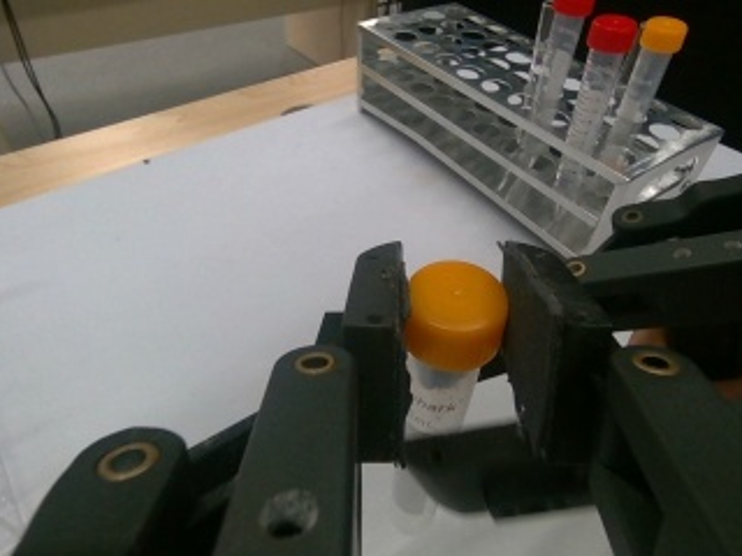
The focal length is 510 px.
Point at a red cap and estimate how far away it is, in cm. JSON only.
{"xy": [615, 28], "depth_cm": 23.4}
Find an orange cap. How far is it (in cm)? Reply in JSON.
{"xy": [457, 318], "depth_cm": 8.4}
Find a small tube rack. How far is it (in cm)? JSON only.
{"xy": [444, 59], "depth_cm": 35.1}
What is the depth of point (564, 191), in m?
0.29
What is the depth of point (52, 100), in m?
1.71
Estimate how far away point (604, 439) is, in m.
0.07
